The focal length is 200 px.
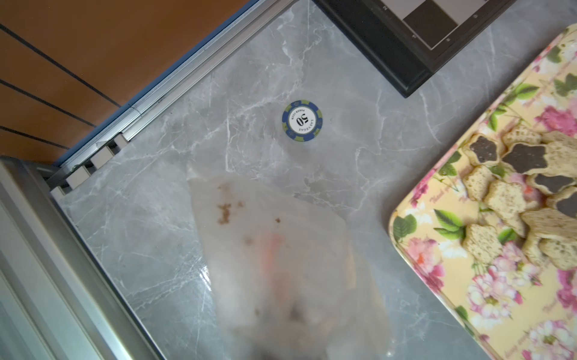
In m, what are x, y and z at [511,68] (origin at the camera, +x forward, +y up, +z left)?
(0.207, 0.104, -0.235)

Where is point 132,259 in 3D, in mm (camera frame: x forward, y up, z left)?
(178, -69, 132)

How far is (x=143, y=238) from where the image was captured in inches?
7.14

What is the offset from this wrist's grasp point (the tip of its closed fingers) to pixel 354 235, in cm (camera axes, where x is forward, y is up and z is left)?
(8.5, 0.2, -6.4)

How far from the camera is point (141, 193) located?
0.19 m

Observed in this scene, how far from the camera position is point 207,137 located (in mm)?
197

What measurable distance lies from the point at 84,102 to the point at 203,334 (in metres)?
0.25

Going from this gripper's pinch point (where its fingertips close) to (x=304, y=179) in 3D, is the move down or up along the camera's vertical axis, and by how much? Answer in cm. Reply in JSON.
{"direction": "up", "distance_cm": 4.8}

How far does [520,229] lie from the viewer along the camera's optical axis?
0.570 ft

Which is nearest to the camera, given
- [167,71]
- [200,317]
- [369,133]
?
[200,317]

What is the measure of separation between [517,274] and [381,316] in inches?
4.82

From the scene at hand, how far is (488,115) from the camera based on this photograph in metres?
0.19

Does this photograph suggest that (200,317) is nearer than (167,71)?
Yes

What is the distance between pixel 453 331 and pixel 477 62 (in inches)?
9.55

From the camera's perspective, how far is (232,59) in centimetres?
21.2

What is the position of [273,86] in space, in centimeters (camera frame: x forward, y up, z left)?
(20.6, 8.7, 0.9)

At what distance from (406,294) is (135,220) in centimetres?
24.6

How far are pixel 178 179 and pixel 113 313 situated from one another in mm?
118

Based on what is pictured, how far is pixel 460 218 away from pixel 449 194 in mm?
22

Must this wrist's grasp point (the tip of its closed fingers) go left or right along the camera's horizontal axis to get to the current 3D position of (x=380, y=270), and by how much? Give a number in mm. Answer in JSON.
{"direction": "right", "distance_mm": 85}

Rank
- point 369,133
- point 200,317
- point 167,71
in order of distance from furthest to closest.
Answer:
1. point 167,71
2. point 369,133
3. point 200,317

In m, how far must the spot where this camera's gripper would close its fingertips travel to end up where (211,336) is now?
0.12

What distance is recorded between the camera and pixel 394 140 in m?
0.20

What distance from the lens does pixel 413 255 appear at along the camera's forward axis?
17.5 centimetres

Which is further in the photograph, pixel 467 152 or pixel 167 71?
pixel 167 71

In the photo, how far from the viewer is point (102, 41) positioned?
186 mm
